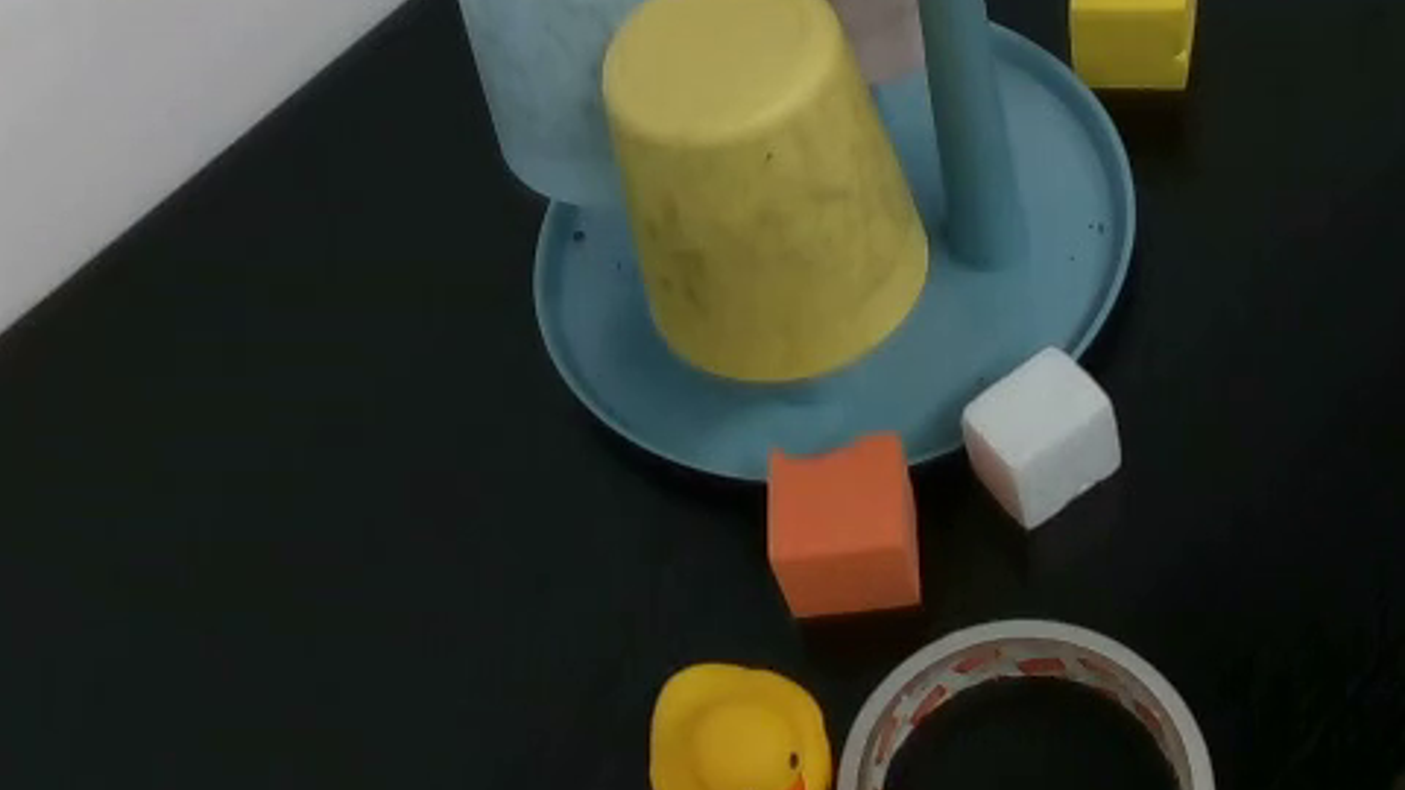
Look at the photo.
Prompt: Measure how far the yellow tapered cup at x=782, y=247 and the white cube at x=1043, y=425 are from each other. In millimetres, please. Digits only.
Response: 93

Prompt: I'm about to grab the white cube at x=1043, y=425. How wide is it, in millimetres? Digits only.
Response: 43

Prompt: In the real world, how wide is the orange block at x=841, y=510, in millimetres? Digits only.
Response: 40

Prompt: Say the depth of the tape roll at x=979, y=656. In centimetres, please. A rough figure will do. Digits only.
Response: 48

